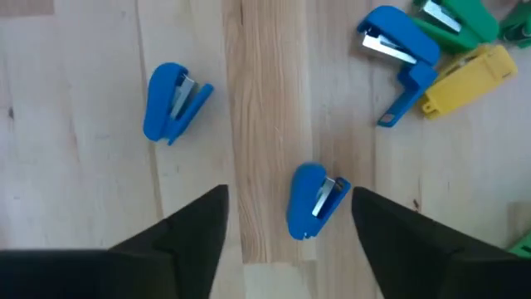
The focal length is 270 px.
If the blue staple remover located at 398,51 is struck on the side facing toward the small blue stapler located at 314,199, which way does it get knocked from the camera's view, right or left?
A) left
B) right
B)
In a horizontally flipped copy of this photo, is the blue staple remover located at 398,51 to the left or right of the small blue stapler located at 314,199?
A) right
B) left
B)
